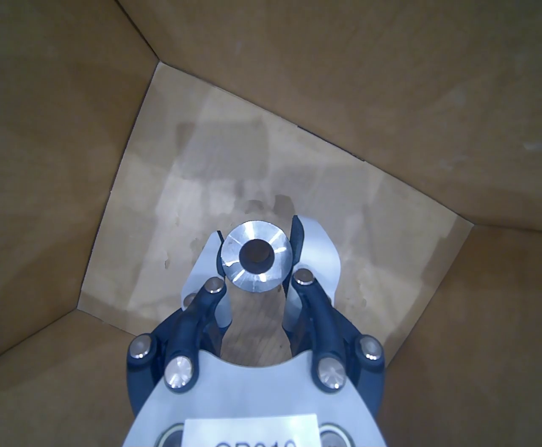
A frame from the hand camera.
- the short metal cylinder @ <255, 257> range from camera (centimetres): 10.2
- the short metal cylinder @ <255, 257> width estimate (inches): 1.4
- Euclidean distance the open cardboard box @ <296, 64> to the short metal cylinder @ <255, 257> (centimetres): 9.5
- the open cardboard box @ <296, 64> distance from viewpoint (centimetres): 9.3
